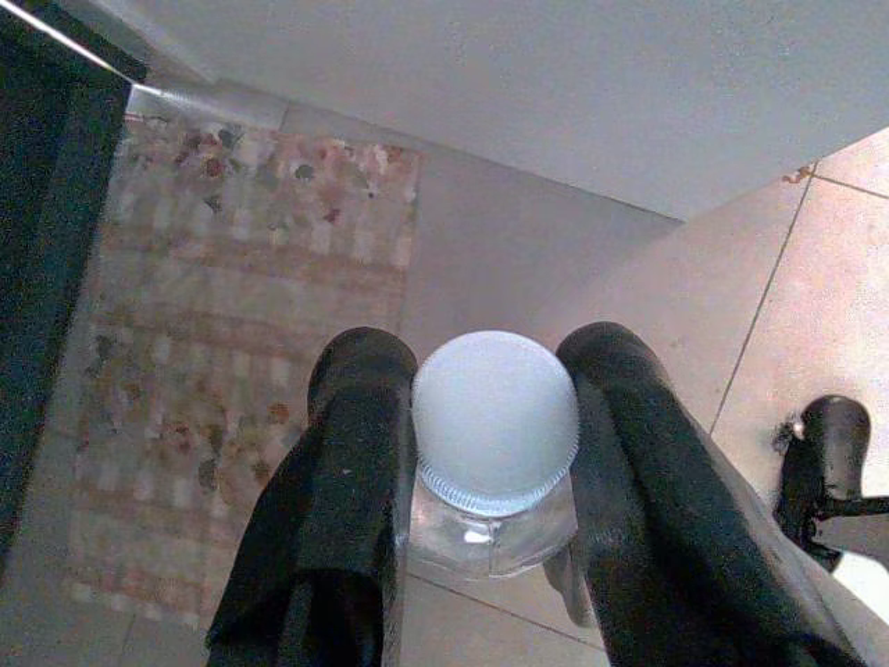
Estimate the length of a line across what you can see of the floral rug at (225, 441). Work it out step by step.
Real span ≈ 63.8 cm
Endpoints: (201, 625), (268, 132)
Apparent span = √((268 - 201)² + (625 - 132)²) = 498 px
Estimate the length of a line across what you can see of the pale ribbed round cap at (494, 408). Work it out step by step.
Real span ≈ 2.9 cm
Endpoints: (485, 331), (507, 514)
Apparent span = √((507 - 485)² + (514 - 331)²) = 184 px
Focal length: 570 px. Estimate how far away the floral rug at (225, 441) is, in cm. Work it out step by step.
Depth = focal length · real span / apparent span = 570 · 63.8 / 498 = 73.0 cm
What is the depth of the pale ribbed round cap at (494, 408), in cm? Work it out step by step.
Depth = focal length · real span / apparent span = 570 · 2.9 / 184 = 9.0 cm
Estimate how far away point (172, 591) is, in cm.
74.3
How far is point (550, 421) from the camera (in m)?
0.086
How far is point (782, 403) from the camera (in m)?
0.637
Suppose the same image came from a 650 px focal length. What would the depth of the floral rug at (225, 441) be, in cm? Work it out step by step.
Depth = focal length · real span / apparent span = 650 · 63.8 / 498 = 83.3 cm
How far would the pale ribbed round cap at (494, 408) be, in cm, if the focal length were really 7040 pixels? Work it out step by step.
Depth = focal length · real span / apparent span = 7040 · 2.9 / 184 = 111.0 cm
